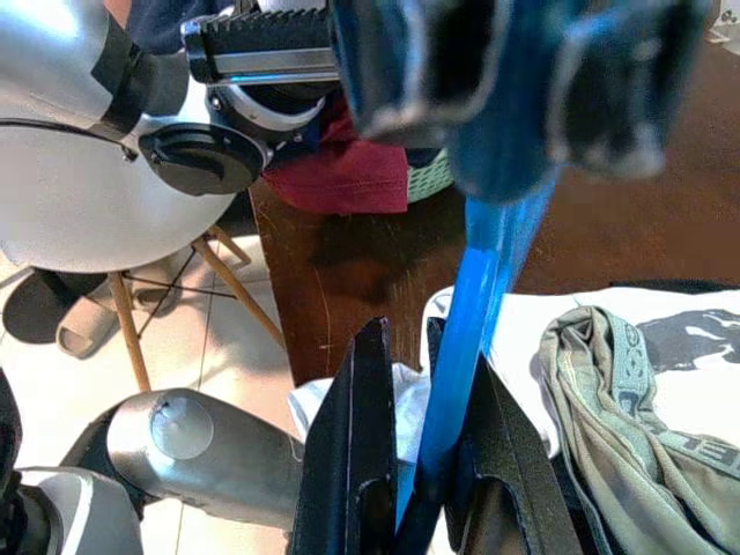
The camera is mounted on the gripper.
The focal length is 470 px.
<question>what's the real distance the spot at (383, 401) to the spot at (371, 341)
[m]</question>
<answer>0.018</answer>
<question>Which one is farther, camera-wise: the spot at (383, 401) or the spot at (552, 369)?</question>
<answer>spot at (552, 369)</answer>
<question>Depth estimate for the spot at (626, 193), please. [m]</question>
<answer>0.429</answer>
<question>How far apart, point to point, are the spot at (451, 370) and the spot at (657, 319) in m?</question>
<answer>0.278</answer>
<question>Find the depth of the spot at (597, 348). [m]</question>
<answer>0.265</answer>
